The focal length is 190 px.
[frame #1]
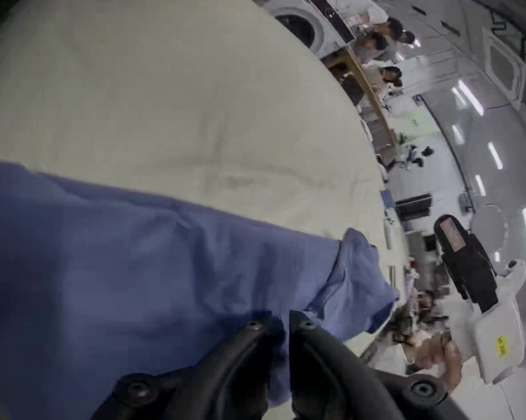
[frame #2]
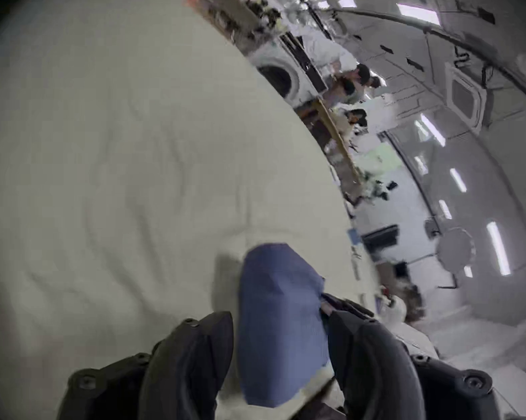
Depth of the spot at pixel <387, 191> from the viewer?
Roughly 367.8 cm.
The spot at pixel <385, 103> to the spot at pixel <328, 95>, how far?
My estimate is 517.0 cm.
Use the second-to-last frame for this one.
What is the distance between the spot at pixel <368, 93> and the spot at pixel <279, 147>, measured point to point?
Somewhere around 172.6 cm.
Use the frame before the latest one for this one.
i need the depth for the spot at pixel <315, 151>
That's 28.5 cm.
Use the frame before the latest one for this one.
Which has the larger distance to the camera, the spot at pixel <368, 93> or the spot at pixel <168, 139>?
Looks like the spot at pixel <368, 93>.
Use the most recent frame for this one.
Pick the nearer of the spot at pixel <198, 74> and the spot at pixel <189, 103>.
Going with the spot at pixel <189, 103>.
